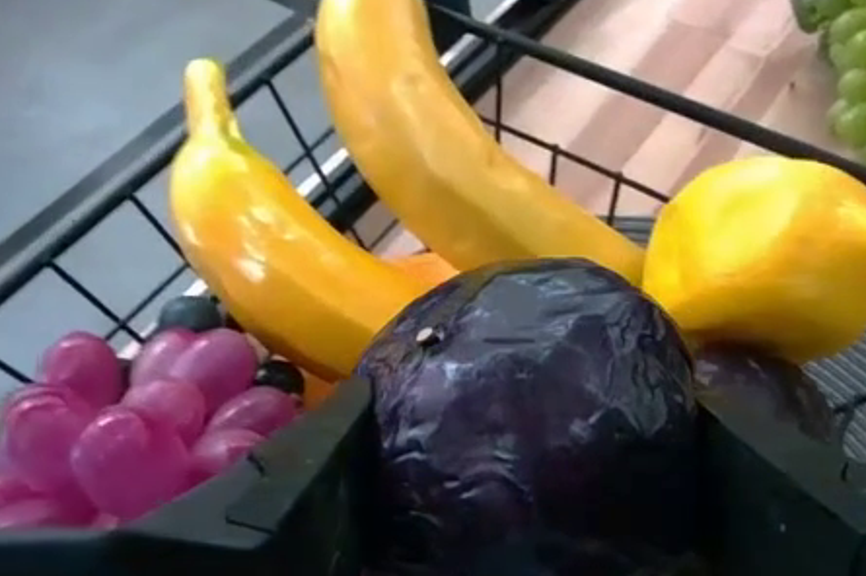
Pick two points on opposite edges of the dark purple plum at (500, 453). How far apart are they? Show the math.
True span ≈ 4.6 cm
Opposite edges: (374, 459), (697, 444)
Span in the image = √((697 − 374)² + (459 − 444)²) = 323 px
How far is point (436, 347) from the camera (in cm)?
9.0
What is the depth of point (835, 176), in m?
0.137
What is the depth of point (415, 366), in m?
0.091
